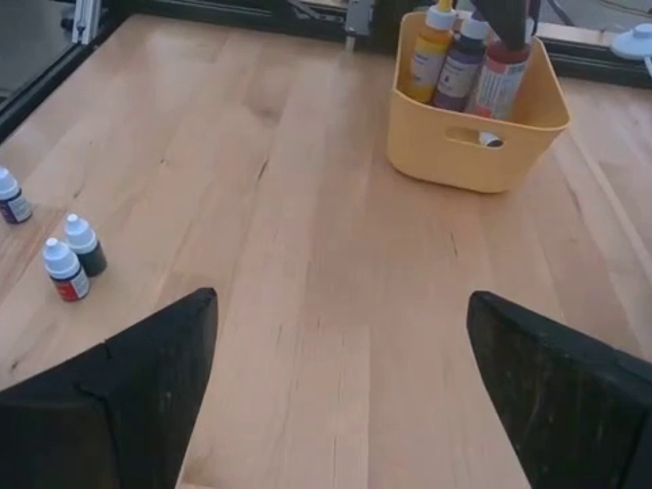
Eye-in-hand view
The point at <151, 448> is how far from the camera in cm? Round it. 7cm
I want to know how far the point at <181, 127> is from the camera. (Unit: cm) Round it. 41cm
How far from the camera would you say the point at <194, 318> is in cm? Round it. 9cm
